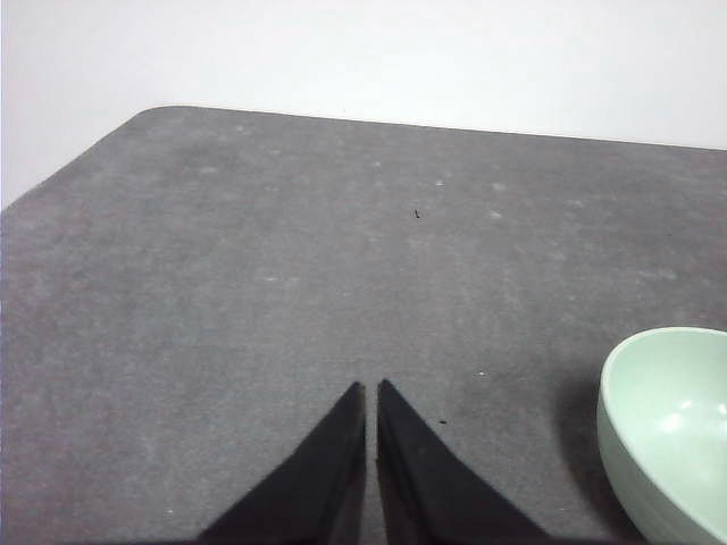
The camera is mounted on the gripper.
Prompt: Would you say the green bowl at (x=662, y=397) is left or right of the gripper?
A. left
B. right
Response: B.

Prompt: depth of the green bowl
A. 27.0 centimeters
B. 15.1 centimeters
Response: A.

Prompt: For alignment with the green bowl, how much vertical motion in the tool frame does the gripper need?
A. 8.5 centimeters down
B. 8.5 centimeters up
Response: A.

